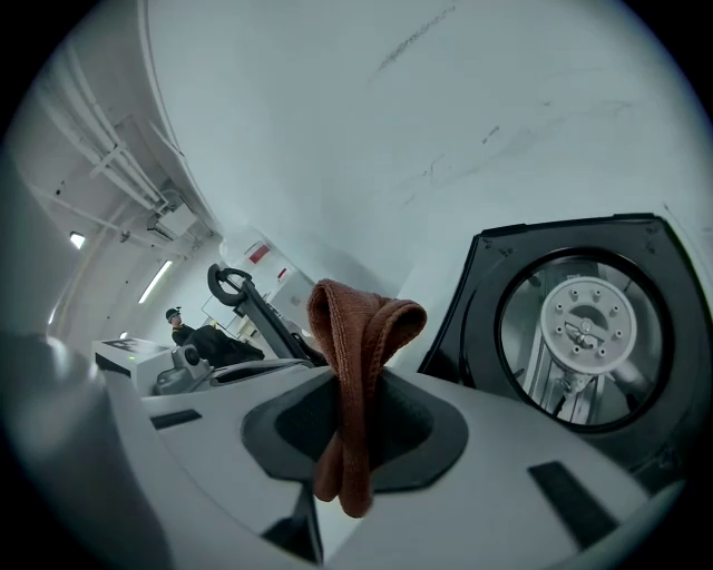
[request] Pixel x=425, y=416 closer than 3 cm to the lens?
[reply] nope
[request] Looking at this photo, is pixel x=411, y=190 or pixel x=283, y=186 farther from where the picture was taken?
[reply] pixel x=283, y=186
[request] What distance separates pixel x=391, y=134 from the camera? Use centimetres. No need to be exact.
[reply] roughly 18 cm
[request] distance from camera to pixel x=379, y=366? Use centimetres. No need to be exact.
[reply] roughly 9 cm
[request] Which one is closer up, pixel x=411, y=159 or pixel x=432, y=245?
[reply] pixel x=411, y=159
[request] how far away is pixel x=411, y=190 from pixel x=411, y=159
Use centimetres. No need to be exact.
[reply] roughly 5 cm
